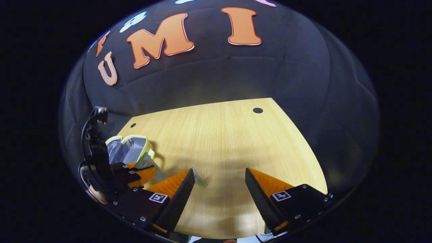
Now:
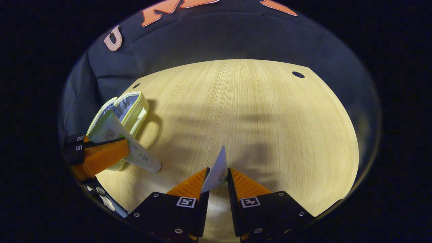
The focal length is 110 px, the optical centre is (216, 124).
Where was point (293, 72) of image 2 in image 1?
[254, 109]
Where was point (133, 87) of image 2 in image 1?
[130, 126]
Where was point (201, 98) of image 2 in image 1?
[188, 141]
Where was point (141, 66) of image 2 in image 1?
[136, 107]
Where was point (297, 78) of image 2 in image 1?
[256, 114]
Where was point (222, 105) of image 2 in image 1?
[202, 146]
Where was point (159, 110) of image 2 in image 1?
[160, 149]
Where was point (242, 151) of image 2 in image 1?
[215, 172]
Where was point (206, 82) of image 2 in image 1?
[190, 128]
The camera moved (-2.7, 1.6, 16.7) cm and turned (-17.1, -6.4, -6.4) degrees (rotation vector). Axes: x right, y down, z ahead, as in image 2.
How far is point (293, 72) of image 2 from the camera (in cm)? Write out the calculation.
Same point in image 1: (254, 109)
Lens distortion: too large to triangulate
Depth by eye ≈ 31.5 cm
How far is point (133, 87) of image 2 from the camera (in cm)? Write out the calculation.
Same point in image 1: (130, 126)
Lens distortion: too large to triangulate
Depth by eye ≈ 53.2 cm
